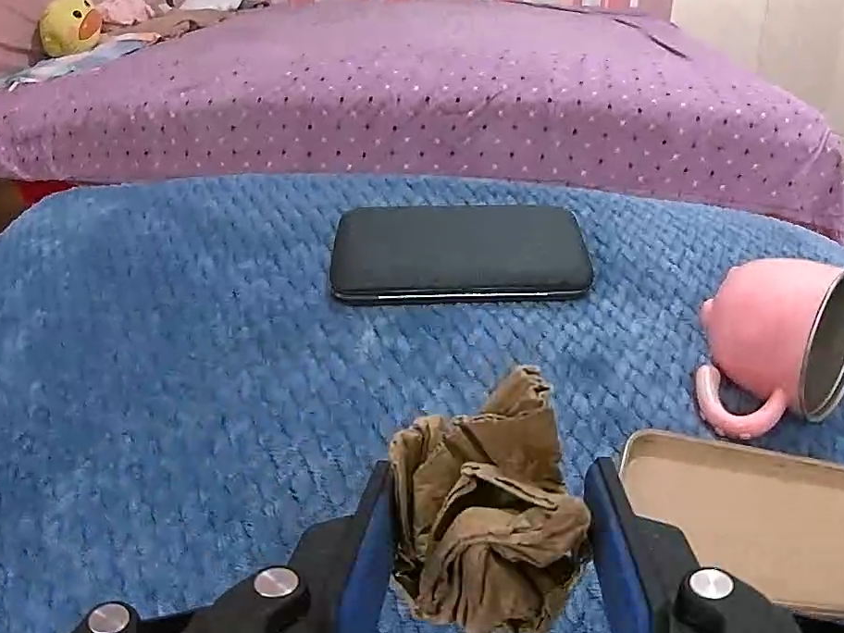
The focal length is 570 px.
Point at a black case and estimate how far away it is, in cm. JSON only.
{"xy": [460, 254], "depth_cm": 33.2}
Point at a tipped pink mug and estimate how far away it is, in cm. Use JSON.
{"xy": [779, 331], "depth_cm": 23.7}
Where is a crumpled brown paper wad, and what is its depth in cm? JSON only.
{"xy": [488, 521], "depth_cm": 9.4}
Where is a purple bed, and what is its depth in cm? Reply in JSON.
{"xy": [400, 100], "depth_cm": 87.8}
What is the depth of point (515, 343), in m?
0.297
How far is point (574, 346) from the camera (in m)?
0.297
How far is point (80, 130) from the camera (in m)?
0.873
